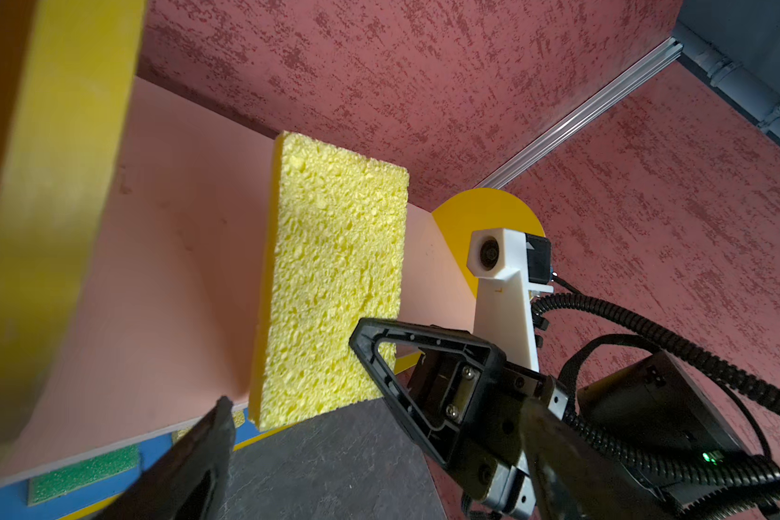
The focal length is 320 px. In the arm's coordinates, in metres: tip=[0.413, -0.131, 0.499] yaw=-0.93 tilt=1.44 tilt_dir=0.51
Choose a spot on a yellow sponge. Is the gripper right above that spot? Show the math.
Yellow sponge: at (332, 276)
Going straight down, the gripper lands at: (230, 493)
Error right in the image ~ -0.008 m (measured parallel to the ground, though from here the point appears right of the landing spot)
Error up in the image ~ 0.067 m
Image right, in the arm's axes = (cos(yaw), sin(yaw)) = (cos(-0.93), sin(-0.93)) = (0.598, -0.802)
Image up, in the arm's axes = (-sin(yaw), cos(yaw)) = (0.802, 0.598)
Move = error right * image right + error up * image up = -0.008 * (0.598, -0.802) + 0.067 * (0.802, 0.598) = (0.049, 0.046) m
New position = tip + move = (0.413, -0.131) + (0.049, 0.046) = (0.462, -0.085) m
Distance to move = sqrt(0.049**2 + 0.046**2) = 0.067 m
Lined up (within 0.02 m)? 0.067 >= 0.02, so no
